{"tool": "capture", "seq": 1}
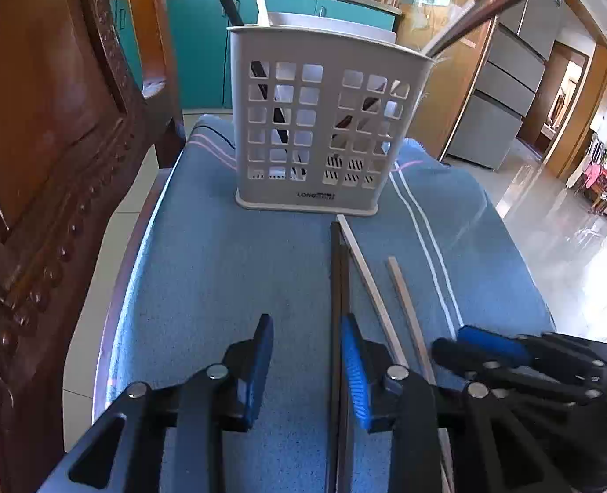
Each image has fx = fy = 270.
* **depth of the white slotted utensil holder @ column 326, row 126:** 7.2 inches.
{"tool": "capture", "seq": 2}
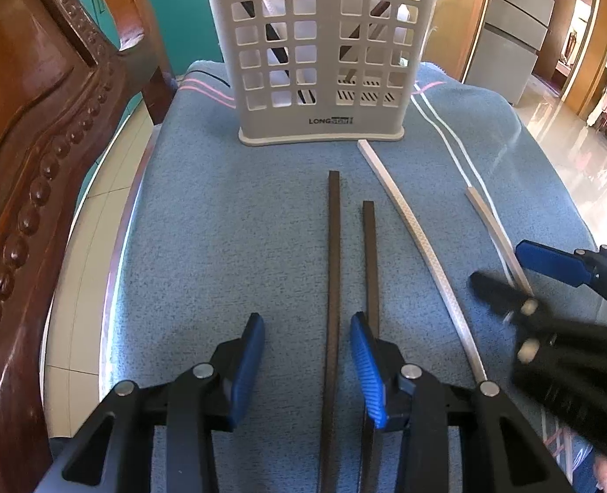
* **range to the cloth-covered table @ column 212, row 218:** 6.1 inches.
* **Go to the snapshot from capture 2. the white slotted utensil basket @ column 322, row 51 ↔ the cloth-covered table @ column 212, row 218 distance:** 4.9 inches.
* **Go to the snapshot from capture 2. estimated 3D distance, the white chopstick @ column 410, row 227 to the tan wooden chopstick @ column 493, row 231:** 2.6 inches.
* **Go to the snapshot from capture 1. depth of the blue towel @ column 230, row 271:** 7.4 inches.
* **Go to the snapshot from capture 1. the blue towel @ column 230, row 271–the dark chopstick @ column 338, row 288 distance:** 3.1 inches.
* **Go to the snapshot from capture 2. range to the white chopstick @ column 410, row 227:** 5.9 inches.
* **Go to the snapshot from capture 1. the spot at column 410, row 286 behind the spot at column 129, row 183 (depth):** 2.1 inches.
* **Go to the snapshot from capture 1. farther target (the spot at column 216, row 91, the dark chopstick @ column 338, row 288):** The spot at column 216, row 91.
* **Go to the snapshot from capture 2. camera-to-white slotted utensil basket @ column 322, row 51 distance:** 5.3 inches.
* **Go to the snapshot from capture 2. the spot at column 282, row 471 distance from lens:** 3.4 inches.
